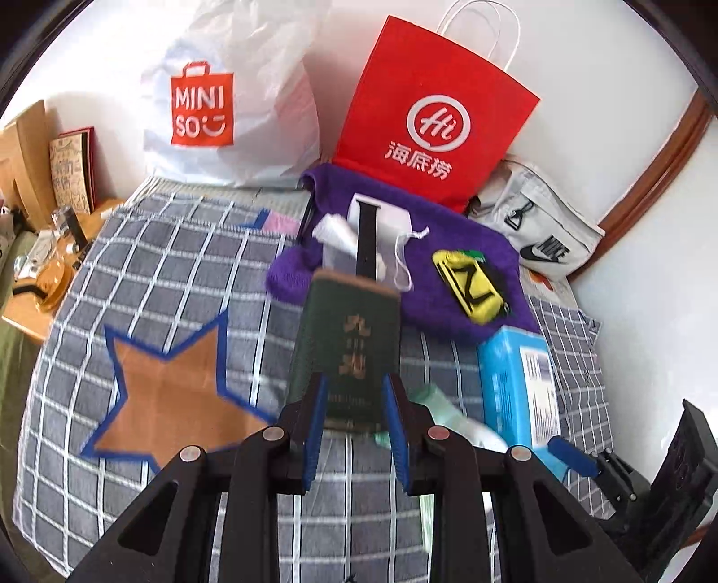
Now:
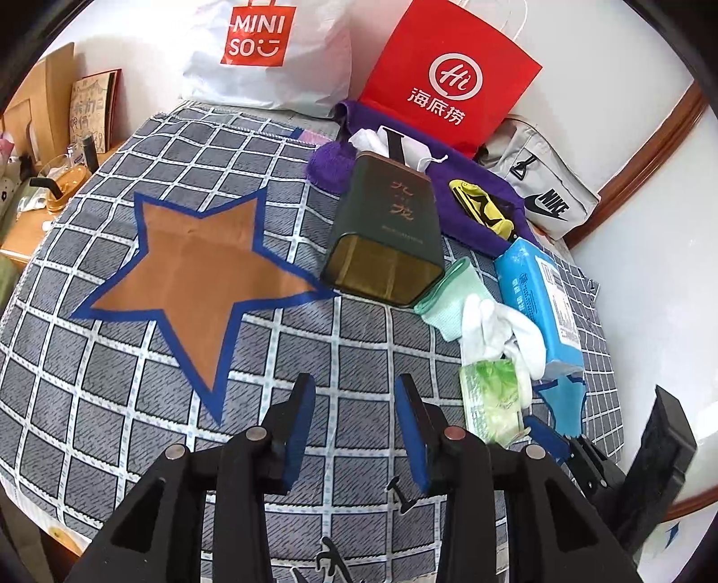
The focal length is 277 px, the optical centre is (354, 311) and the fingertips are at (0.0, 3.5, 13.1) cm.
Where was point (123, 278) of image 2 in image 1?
[113, 422]
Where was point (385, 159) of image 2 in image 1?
[343, 277]
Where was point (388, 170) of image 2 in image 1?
[344, 296]
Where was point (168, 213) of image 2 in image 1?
[137, 354]
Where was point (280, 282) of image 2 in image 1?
[246, 426]
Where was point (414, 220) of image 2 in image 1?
[365, 376]
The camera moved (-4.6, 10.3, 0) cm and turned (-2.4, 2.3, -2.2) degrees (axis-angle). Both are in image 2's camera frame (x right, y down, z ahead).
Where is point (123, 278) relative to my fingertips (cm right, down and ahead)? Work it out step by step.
In image 1: (113, 422)
Lens distortion: too large to triangulate
Depth by eye ~ 14.7 cm
Right of the camera ~ -16.8 cm
Down from the camera ~ -2.4 cm
Offset = (right, down, depth) - fingertips = (-16.8, -2.4, 14.7) - (0.0, 3.5, 13.1) = (-16.8, -5.9, 1.6) cm
If I closed now, would that point be between the fingertips? no
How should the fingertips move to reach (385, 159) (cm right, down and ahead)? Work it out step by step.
In image 1: (343, 277)
Lens distortion: too large to triangulate
Depth by eye ~ 22.7 cm
Right of the camera ~ 2.8 cm
Down from the camera ~ -14.1 cm
Offset = (right, down, depth) - fingertips = (2.8, -14.1, 22.7) - (0.0, 3.5, 13.1) = (2.8, -17.6, 9.6) cm
If I closed now, would that point be between the fingertips? no
